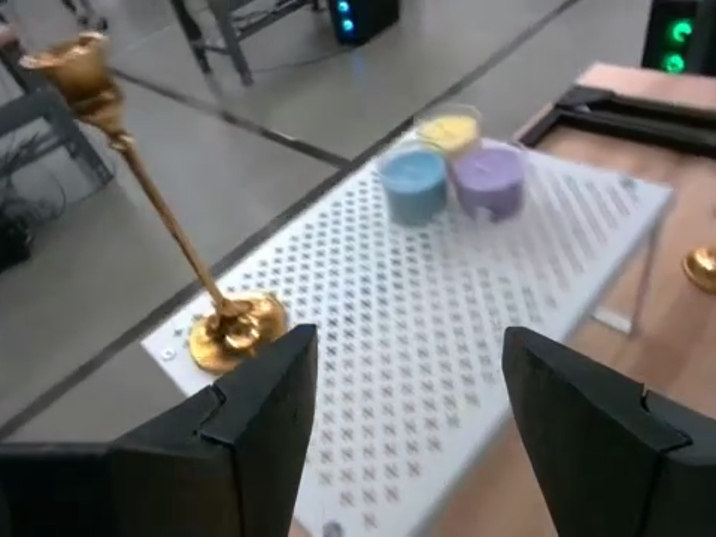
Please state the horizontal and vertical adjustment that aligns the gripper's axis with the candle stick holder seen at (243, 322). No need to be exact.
left 4 inches, down 3 inches
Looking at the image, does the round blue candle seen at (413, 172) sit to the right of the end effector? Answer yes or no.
yes
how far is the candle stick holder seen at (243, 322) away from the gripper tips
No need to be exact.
approx. 9 inches
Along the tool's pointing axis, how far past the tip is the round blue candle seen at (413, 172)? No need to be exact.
approx. 11 inches
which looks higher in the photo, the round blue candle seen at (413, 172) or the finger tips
the round blue candle seen at (413, 172)
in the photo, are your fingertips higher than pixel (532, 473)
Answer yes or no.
yes
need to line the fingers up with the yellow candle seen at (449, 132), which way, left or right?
right
